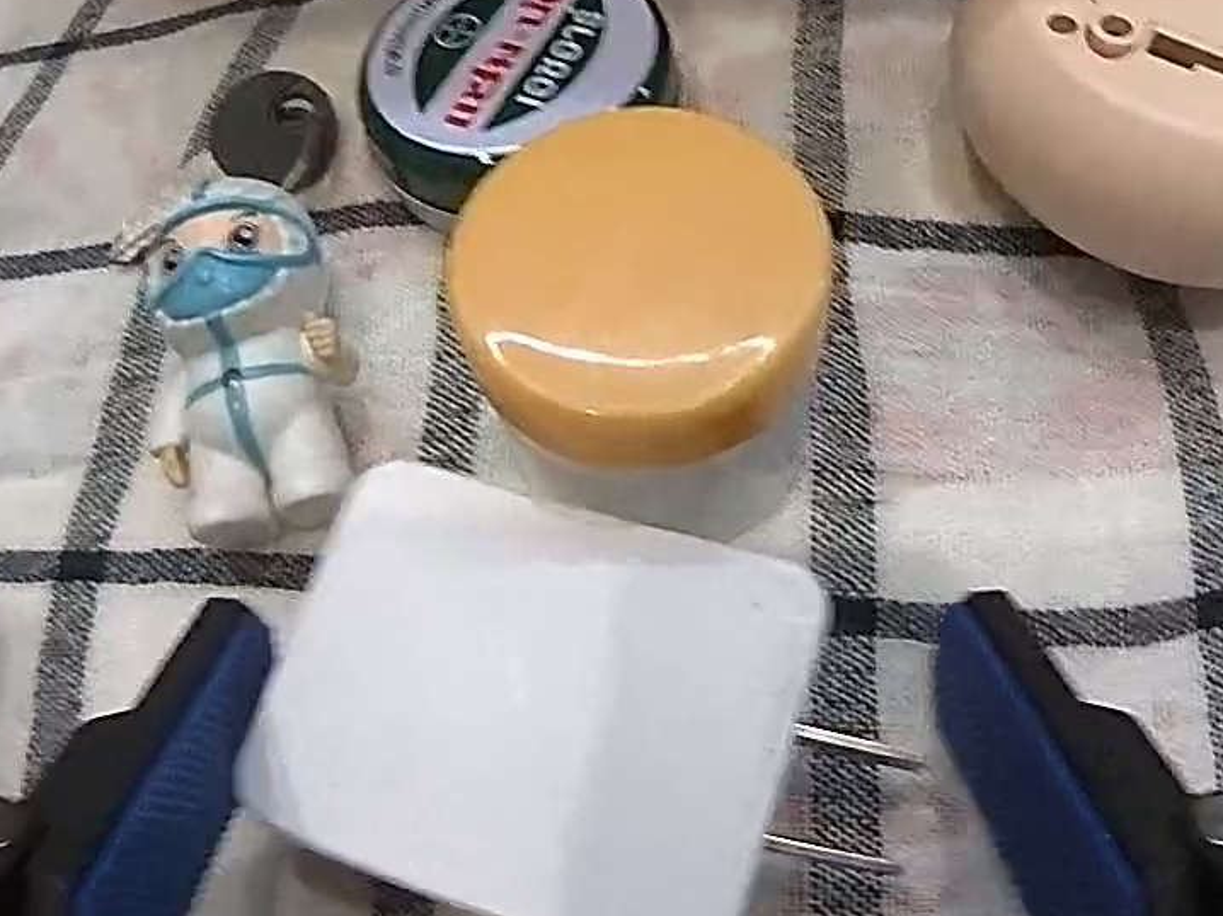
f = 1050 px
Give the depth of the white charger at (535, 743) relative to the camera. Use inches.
3.8 in

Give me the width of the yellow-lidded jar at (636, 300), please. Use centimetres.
3.9 cm

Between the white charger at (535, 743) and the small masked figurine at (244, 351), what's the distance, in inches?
2.5 in

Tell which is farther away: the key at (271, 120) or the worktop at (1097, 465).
the key

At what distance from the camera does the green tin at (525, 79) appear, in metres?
0.147 m

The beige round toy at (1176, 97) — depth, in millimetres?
115 mm

